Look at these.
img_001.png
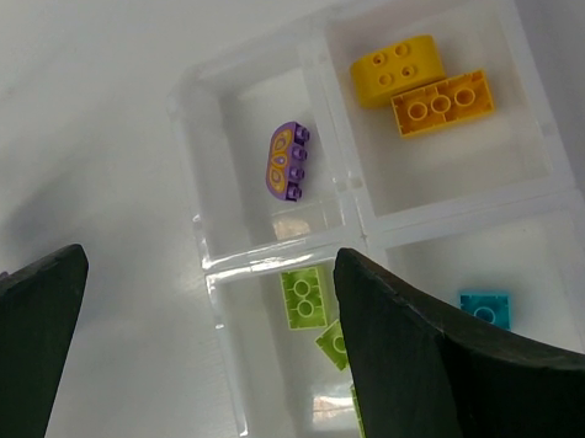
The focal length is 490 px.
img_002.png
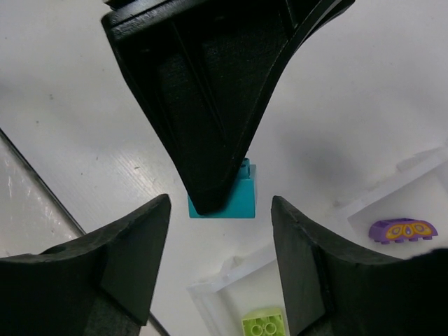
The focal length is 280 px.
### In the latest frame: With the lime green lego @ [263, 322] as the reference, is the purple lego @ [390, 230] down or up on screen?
up

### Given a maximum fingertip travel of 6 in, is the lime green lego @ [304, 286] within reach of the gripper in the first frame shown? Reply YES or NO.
NO

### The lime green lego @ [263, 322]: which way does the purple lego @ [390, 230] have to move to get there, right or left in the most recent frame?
left

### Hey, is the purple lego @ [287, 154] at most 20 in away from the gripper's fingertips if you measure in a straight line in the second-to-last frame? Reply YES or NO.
YES

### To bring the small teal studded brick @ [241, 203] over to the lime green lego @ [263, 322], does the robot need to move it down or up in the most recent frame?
down

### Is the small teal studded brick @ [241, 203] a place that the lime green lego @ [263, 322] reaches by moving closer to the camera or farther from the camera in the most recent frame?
closer

